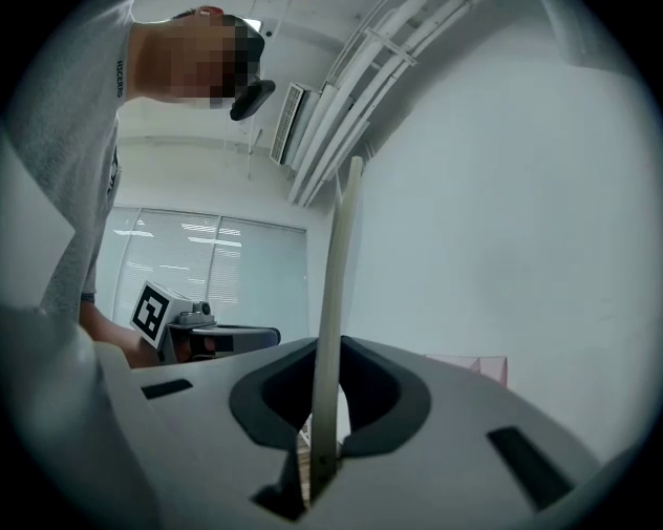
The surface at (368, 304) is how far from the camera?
Roughly 1.22 meters
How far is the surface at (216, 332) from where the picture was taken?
Roughly 0.14 meters
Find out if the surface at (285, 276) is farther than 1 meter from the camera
Yes
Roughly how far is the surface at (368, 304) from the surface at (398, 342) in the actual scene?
Roughly 0.37 meters
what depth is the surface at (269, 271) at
Roughly 1.65 meters
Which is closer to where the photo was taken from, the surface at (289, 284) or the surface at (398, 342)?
The surface at (398, 342)
